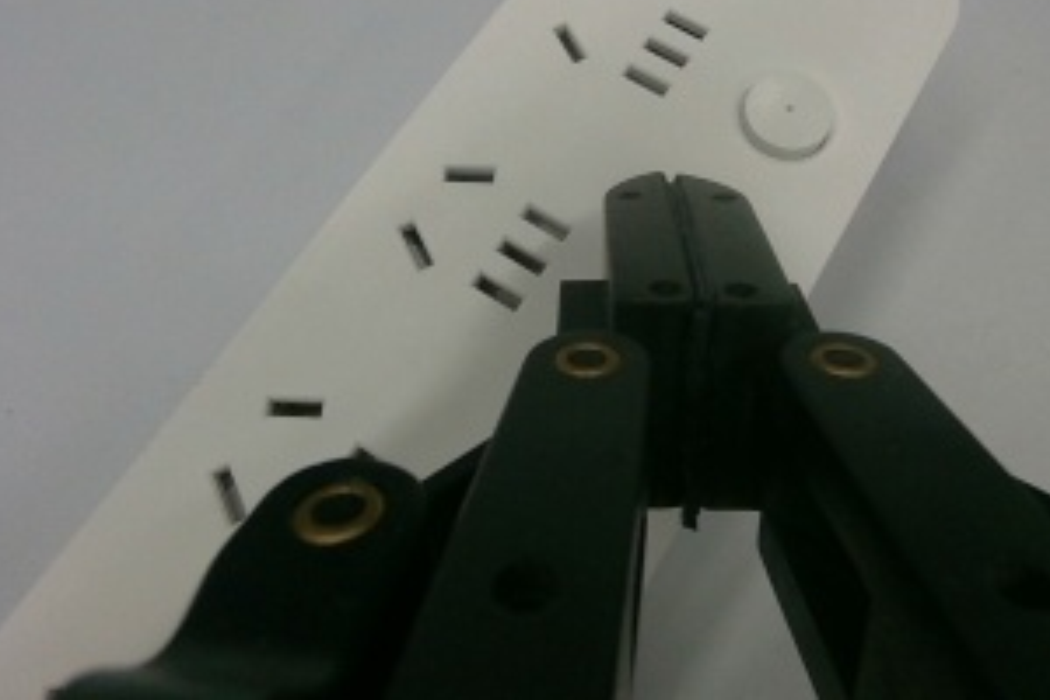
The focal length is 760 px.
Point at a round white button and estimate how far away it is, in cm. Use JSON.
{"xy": [785, 117], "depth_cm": 12.2}
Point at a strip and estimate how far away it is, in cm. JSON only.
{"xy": [540, 229], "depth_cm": 11.7}
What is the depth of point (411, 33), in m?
0.17
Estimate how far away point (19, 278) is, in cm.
14.4
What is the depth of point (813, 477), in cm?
7.1
